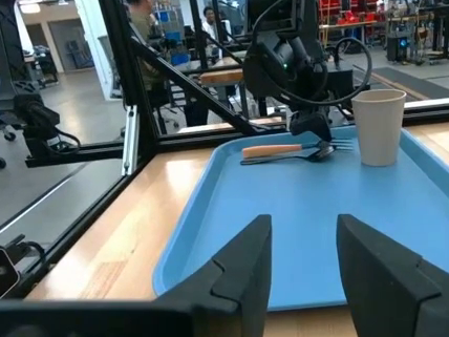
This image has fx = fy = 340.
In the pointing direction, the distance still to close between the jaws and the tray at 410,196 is 292 millimeters.
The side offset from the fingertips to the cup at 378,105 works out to 133 millimeters right.
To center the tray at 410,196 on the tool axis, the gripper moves 159 millimeters right and 131 millimeters down.
